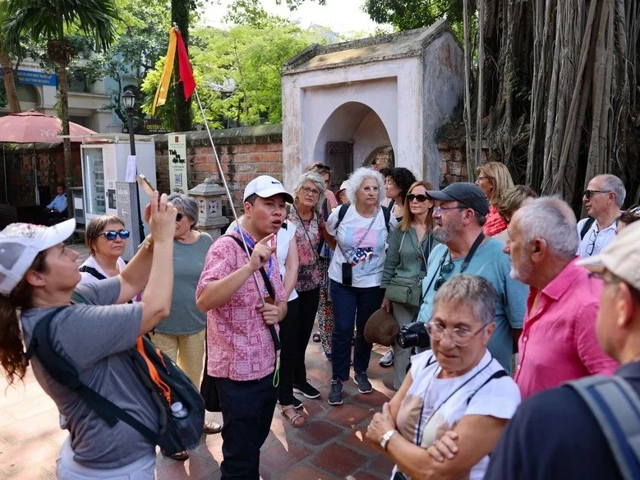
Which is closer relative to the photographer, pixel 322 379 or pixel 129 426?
pixel 129 426

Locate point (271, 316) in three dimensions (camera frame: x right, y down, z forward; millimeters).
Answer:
(-242, 379, 2619)

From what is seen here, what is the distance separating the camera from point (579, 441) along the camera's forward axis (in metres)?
0.85

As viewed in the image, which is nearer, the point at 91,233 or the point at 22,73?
the point at 91,233

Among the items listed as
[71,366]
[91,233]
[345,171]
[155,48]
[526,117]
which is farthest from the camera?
[155,48]

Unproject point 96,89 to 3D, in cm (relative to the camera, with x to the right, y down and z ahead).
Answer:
(-1264, -852, 2963)

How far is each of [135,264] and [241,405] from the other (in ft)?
2.87

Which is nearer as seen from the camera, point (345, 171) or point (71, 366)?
point (71, 366)

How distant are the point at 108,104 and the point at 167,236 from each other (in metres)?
30.8

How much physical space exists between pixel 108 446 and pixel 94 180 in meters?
10.4

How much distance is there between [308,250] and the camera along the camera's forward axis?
4.18 m

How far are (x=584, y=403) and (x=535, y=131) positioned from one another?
464 cm

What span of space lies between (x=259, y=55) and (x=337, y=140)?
8135 millimetres

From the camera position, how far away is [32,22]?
1193cm

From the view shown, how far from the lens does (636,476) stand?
79 centimetres

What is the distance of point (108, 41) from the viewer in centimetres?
1279

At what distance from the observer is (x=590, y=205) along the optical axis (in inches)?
165

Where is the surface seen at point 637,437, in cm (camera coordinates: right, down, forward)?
(47, 30, 79)

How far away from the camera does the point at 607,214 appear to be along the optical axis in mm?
4156

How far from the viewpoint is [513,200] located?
393 cm

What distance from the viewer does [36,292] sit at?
5.64 feet

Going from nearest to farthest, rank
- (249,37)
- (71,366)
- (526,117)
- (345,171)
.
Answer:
(71,366), (526,117), (345,171), (249,37)

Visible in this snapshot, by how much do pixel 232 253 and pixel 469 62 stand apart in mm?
4416
